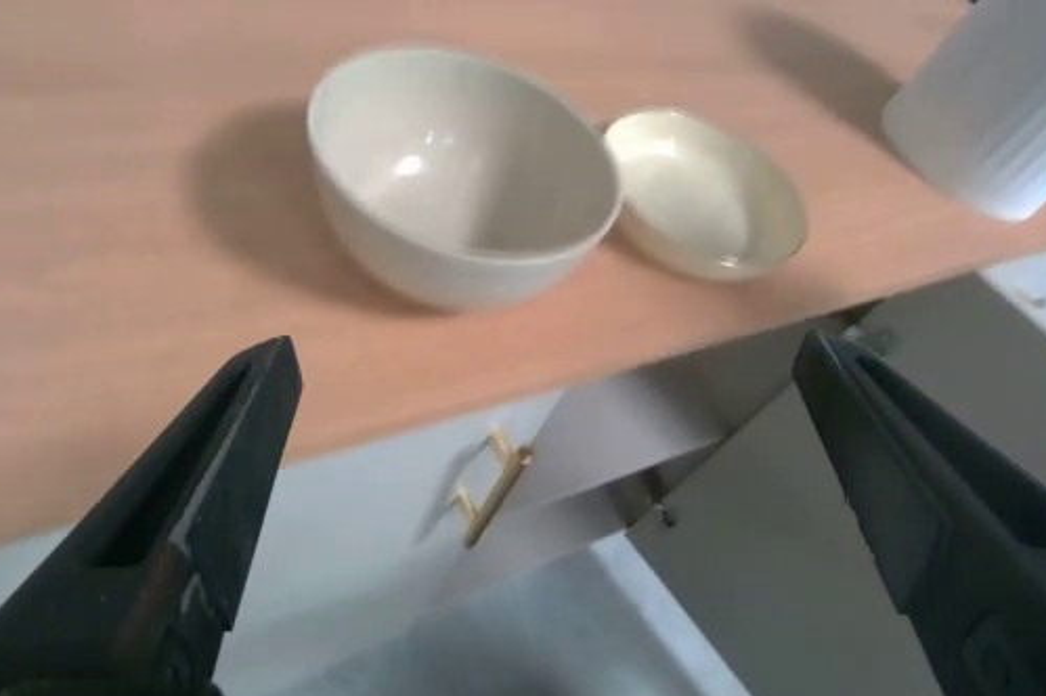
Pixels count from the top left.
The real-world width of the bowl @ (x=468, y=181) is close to fourteen centimetres.
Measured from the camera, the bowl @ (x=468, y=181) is thirty-seven centimetres away.
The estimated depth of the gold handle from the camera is forty centimetres.
